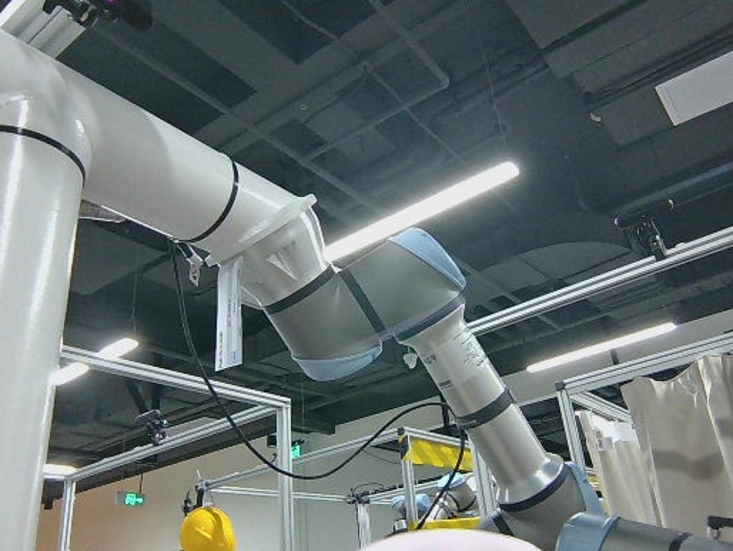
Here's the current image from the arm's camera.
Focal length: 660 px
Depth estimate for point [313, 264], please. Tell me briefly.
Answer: Point [313, 264] is at a depth of 88 centimetres.
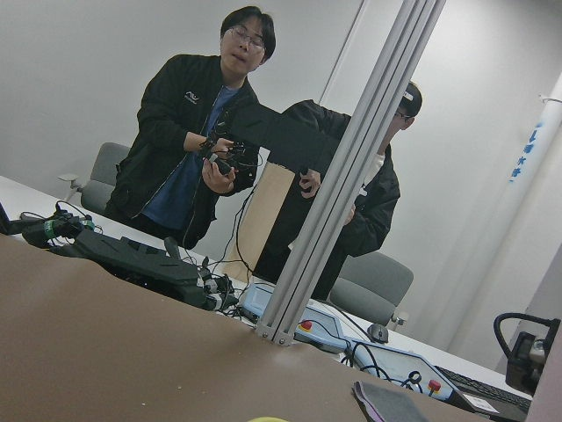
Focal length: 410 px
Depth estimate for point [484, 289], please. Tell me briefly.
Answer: Point [484, 289] is at a depth of 249 centimetres.
